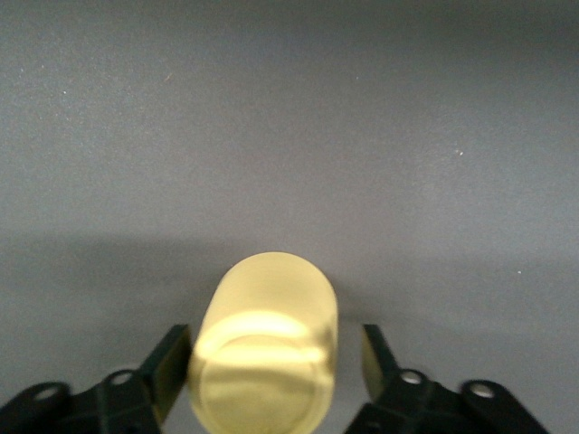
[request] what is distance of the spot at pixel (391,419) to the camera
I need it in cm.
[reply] Around 8.4 cm.
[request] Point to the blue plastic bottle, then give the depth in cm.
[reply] Not in this picture.
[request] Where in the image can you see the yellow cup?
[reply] (266,348)
